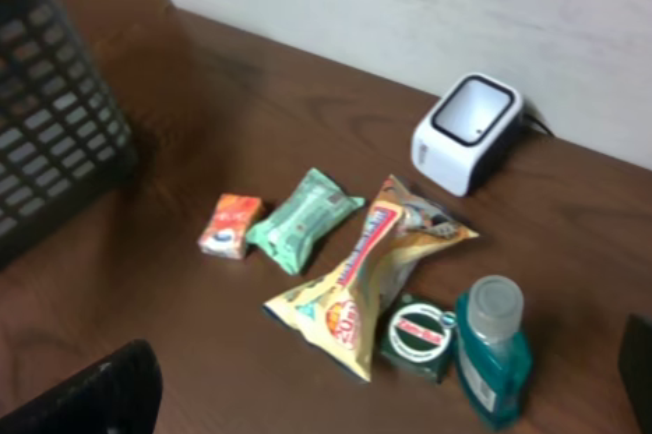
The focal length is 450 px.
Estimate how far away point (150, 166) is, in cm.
64.2
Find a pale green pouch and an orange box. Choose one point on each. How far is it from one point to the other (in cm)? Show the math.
Pale green pouch: pixel (319, 205), depth ≈ 51.3 cm
Orange box: pixel (238, 210), depth ≈ 52.9 cm
Offset across the image ≈ 9.7 cm
Depth offset = 52.9 - 51.3 = 1.6 cm
Distance = √(offset across the image² + depth offset²) = √(9.7² + 1.6²) = 9.8 cm
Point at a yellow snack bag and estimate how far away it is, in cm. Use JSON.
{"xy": [331, 307], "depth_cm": 38.6}
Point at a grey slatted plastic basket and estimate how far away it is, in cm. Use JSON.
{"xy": [34, 152], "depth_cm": 51.9}
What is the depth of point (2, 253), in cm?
54.9
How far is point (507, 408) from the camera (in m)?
0.339
